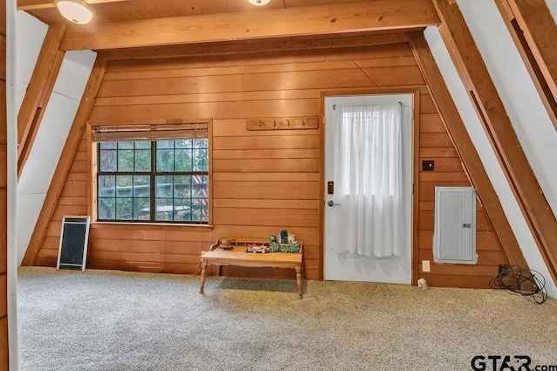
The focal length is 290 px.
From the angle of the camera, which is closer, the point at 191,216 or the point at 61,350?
the point at 61,350

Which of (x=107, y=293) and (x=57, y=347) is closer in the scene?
(x=57, y=347)

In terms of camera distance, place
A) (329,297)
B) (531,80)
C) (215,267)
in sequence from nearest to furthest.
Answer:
(531,80)
(329,297)
(215,267)

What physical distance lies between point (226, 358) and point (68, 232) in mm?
2622

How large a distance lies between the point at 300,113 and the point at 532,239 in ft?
7.49

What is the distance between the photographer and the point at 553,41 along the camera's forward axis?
1.37 meters

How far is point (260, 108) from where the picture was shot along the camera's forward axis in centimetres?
299

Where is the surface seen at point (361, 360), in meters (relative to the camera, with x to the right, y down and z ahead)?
(0.48, 1.01, 1.68)

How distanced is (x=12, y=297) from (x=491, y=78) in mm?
2683

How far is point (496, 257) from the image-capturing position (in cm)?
272

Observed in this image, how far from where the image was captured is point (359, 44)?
281 centimetres

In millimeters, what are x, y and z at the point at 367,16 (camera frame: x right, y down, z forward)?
(703, -1332, 2283)

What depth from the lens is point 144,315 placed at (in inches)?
87.2

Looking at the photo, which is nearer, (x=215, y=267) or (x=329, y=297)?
(x=329, y=297)

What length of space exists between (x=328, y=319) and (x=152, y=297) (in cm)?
152

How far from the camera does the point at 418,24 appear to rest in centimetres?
221

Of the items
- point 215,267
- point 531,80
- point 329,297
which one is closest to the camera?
point 531,80

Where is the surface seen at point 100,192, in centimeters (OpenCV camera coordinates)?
(-206, 8, 336)

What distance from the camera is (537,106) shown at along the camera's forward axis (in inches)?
70.0

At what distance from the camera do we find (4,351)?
2.41 ft

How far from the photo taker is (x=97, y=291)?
265 centimetres

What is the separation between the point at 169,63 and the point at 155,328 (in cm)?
256

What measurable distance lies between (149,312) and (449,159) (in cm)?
294
